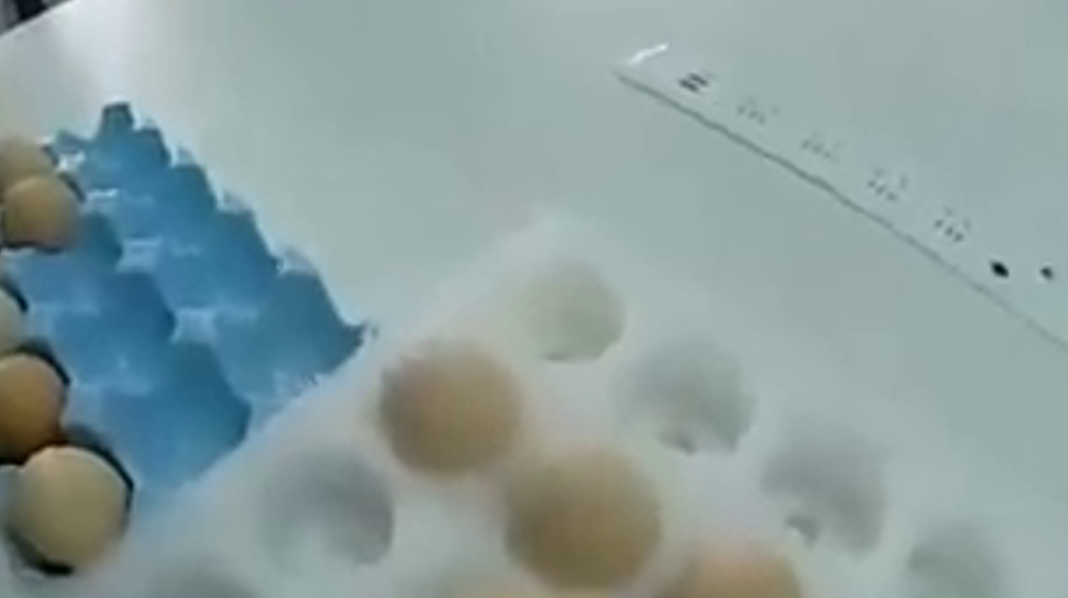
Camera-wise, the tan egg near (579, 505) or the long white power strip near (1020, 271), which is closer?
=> the tan egg
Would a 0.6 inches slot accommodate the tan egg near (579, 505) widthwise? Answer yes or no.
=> no
